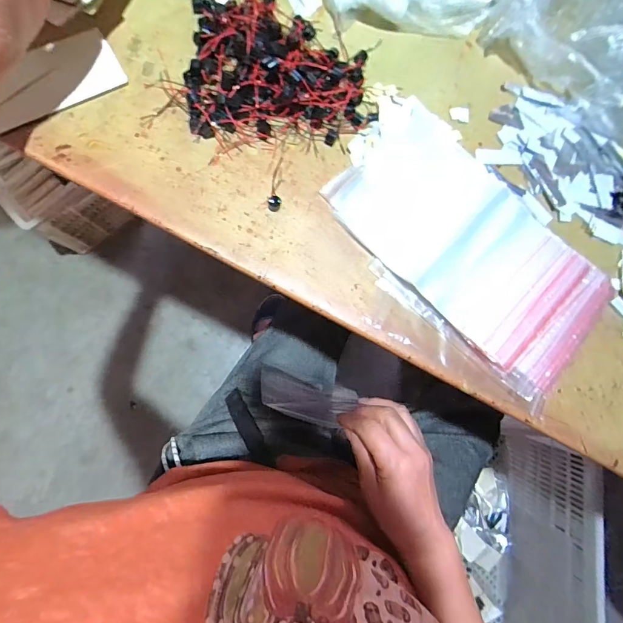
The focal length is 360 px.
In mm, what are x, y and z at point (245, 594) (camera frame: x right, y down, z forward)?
(-40, 174, 228)

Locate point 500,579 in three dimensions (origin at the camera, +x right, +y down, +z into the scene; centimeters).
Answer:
(52.6, 74.7, 102.1)

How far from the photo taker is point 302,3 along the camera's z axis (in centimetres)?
36.8

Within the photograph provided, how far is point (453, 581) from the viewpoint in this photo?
1.048ft

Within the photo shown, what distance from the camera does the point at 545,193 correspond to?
362mm

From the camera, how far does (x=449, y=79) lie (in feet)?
1.23

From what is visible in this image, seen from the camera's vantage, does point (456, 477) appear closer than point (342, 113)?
No

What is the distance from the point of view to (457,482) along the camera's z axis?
1.783 feet

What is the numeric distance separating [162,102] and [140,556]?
0.36 meters

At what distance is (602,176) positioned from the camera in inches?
14.62

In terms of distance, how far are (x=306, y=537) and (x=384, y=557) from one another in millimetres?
84

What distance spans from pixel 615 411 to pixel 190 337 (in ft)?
3.12

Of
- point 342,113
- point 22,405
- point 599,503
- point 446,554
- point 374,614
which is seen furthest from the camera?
point 22,405

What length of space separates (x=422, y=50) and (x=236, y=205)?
25.7cm

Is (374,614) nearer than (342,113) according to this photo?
Yes

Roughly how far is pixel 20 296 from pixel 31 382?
0.834ft

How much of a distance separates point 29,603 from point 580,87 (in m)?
0.56

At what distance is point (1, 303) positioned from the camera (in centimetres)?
104.6

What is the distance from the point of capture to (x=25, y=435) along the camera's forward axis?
38.29 inches

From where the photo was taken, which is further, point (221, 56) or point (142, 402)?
point (142, 402)

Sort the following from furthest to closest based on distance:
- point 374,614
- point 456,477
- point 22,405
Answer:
point 22,405 > point 456,477 > point 374,614

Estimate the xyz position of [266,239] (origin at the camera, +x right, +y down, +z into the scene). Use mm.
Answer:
(-41, -67, 336)

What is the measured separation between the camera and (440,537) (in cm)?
32.5
